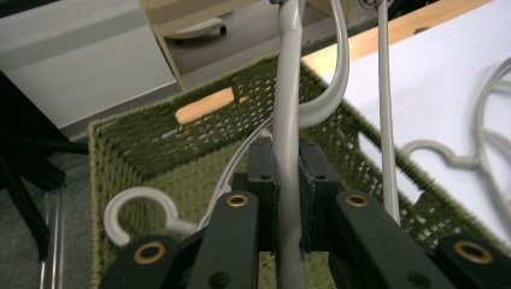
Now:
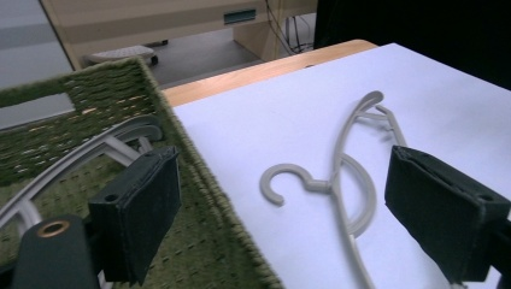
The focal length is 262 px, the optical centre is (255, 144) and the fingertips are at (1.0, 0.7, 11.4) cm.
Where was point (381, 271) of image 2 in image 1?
out of view
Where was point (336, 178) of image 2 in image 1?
[483, 155]
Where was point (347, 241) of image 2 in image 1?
[506, 215]
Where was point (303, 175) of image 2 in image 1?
[444, 151]
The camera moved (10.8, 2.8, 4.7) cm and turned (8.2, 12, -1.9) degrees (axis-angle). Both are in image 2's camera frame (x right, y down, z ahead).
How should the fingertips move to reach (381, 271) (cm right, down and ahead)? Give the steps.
Same point in image 1: out of view, so can't triangulate
Depth by eye ≈ 24.9 cm
Right of the camera = (x − centre x) × depth ÷ focal length = (381 − 255) × 24.9 ÷ 262 = 12.0 cm
Down from the camera = (y − centre y) × depth ÷ focal length = (271 − 144) × 24.9 ÷ 262 = 12.1 cm
Offset = (right, down, depth) − fingertips = (12.0, 12.1, 24.9) − (1.0, 0.7, 11.4) = (11.0, 11.4, 13.5) cm
Between the fingers? no
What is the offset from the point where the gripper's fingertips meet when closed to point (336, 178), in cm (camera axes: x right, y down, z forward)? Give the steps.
Same point in image 1: (483, 155)
Lens distortion: small
Corrected for the turn = (483, 155) rotated by (-8.2, -12, 1.9) degrees = (402, 195)
Disparity in x = 402 − 336 = 66 px
Pixels from centre = 402 − 255 = 147 px
Depth = (focal length × move right − pixels from centre × move ahead) ÷ disparity = (262 × 10.8 − 147 × 4.7) ÷ 66 = (2829.6 − 690.9) ÷ 66 = 2138.7 ÷ 66 = 32.4 cm
Right of the camera = (x − centre x) × depth ÷ focal length = (336 − 255) × 32.4 ÷ 262 = 10.0 cm
Down from the camera = (y − centre y) × depth ÷ focal length = (178 − 144) × 32.4 ÷ 262 = 4.2 cm
Offset = (right, down, depth) − fingertips = (10.0, 4.2, 32.4) − (1.0, 0.7, 11.4) = (9.0, 3.5, 21.0) cm
Between the fingers? no
